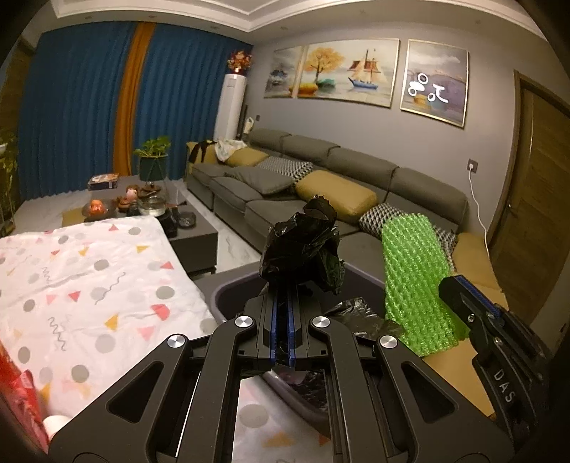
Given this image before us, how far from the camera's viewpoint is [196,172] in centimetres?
221.7

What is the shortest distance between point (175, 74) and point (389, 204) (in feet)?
10.236

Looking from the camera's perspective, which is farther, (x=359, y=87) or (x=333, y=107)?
(x=333, y=107)

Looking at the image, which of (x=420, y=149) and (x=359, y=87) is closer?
(x=420, y=149)

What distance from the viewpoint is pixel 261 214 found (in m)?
1.429

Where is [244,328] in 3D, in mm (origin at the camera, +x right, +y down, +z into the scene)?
(-14, 37, 73)

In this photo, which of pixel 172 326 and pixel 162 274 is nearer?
pixel 172 326

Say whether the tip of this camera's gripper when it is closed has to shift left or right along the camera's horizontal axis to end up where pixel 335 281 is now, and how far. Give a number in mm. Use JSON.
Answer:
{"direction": "right", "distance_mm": 30}

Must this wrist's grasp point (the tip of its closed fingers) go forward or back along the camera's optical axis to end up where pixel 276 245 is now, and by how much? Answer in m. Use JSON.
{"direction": "back", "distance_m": 0.036}

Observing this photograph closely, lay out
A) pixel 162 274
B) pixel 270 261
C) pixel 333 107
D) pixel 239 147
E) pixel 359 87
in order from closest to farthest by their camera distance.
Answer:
1. pixel 270 261
2. pixel 162 274
3. pixel 359 87
4. pixel 333 107
5. pixel 239 147

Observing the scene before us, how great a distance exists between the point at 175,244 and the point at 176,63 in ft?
9.427

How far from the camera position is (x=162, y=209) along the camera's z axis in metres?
0.834

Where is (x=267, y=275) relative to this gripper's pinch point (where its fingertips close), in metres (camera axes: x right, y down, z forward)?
(-0.007, -0.012, -0.029)

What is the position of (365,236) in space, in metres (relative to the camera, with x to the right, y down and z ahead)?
(0.533, 0.062, 1.329)

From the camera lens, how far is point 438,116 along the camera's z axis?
1.236 metres

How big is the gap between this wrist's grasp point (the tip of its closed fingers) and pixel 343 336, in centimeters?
6.6

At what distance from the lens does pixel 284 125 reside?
2.515 metres

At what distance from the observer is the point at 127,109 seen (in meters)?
2.003

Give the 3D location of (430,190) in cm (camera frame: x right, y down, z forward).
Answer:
(106.0, -26.0, 128.3)

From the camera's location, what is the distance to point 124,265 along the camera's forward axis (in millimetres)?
315

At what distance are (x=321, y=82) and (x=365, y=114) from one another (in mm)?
689

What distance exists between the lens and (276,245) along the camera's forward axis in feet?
0.310

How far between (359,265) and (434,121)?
1373 mm

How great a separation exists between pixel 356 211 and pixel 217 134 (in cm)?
246.9

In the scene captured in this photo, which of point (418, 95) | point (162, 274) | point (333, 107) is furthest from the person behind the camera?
point (333, 107)

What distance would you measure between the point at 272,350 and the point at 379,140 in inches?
78.89

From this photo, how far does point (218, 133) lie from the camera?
292.5 centimetres
